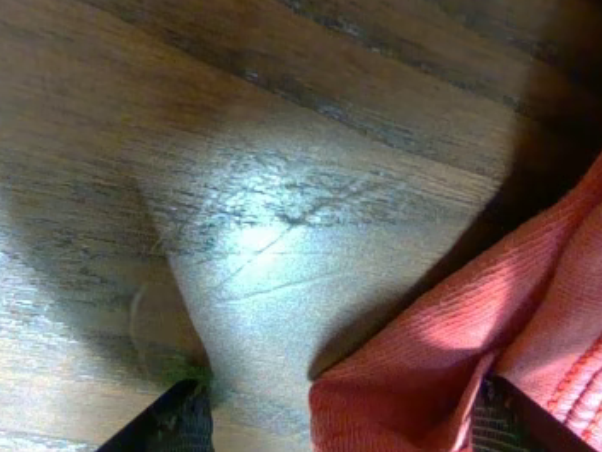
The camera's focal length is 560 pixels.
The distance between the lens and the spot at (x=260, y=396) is 4.0 in.
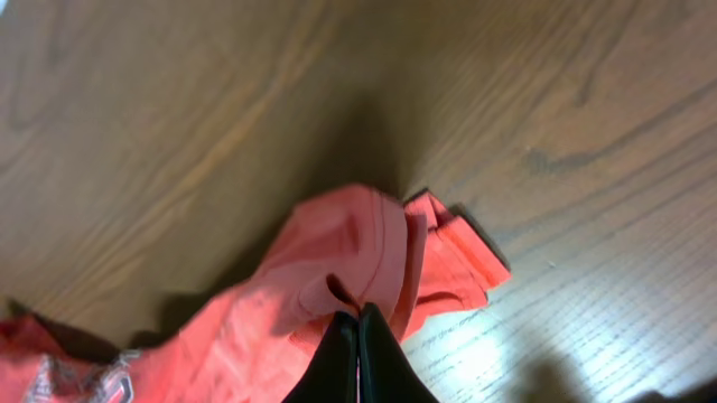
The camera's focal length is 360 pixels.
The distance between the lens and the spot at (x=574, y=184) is 10.3 in.
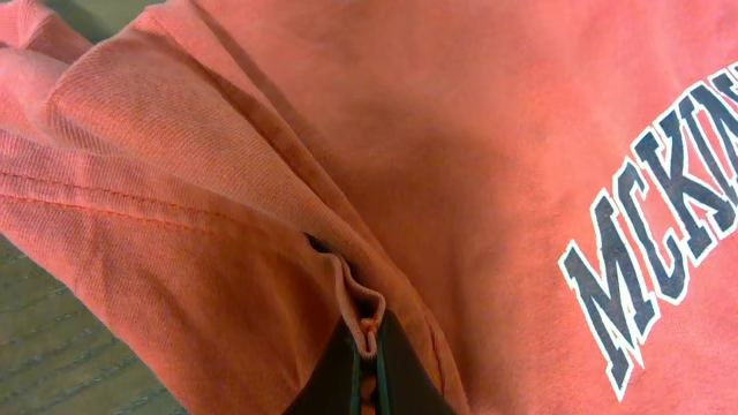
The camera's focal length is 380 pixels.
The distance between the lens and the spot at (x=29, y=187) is 4.0 in.
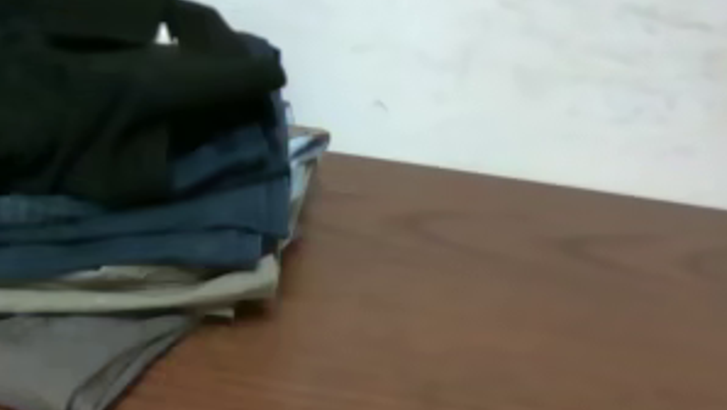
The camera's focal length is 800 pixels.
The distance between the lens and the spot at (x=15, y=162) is 13.8 in.
